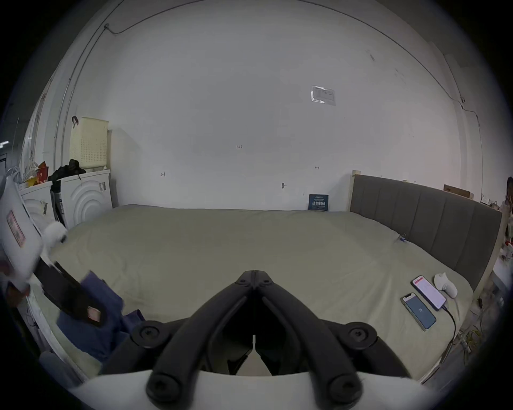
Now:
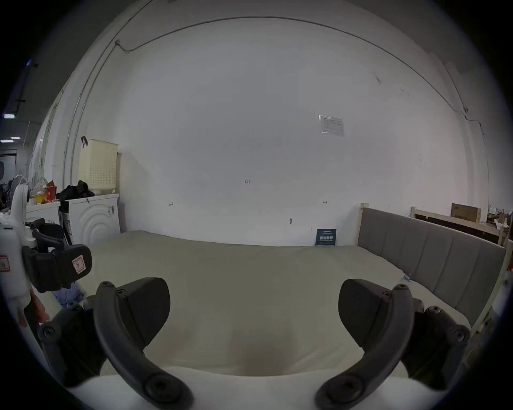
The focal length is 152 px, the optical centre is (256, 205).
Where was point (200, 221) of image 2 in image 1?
[192, 189]
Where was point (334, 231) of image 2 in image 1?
[326, 196]
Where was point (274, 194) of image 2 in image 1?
[266, 159]
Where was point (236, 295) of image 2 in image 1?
[230, 250]
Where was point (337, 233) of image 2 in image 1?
[330, 199]
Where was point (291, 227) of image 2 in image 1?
[283, 191]
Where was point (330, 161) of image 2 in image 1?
[321, 128]
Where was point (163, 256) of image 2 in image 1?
[155, 222]
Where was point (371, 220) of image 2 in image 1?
[363, 185]
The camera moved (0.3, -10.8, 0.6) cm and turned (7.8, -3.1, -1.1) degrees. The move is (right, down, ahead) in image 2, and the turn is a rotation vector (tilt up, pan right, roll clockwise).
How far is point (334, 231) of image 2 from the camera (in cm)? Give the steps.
Match in image 1: (326, 196)
Lens distortion: too large to triangulate
Depth by eye ≈ 111.3 cm
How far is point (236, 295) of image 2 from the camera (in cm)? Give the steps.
Match in image 1: (230, 250)
Lens distortion: too large to triangulate
Depth by eye ≈ 51.4 cm
